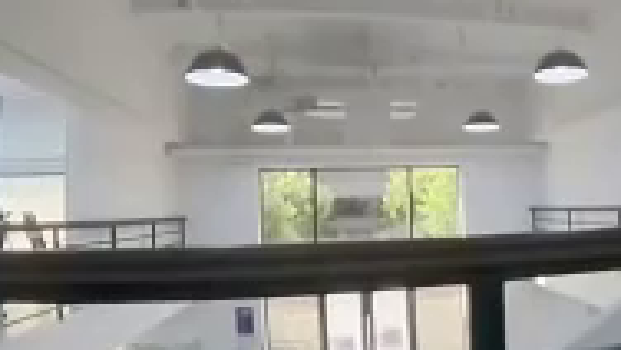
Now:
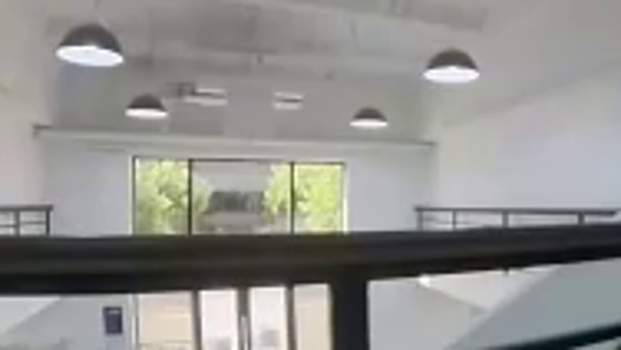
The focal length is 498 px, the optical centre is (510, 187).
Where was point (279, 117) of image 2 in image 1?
[395, 125]
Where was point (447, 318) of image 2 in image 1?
[565, 318]
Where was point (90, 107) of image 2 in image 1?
[218, 125]
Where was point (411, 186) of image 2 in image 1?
[525, 187]
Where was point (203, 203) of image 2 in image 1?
[326, 209]
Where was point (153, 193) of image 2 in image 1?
[279, 202]
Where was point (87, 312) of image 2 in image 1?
[219, 314]
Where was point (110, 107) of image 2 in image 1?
[236, 124]
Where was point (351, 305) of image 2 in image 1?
[485, 304]
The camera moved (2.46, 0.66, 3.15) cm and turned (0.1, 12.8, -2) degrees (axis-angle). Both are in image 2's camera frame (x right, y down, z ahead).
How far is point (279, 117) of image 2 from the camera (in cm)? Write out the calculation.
In image 1: (395, 125)
Lens distortion: too large to triangulate
Depth by eye ≈ 563.4 cm
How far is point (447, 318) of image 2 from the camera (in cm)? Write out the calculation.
In image 1: (565, 318)
Lens distortion: small
Corrected for the turn = (565, 318) rotated by (-0.1, -12.8, 2) degrees = (449, 319)
Parallax in x = 449 - 447 = 2 px, too small to triangulate
Depth by eye ≈ 592.4 cm
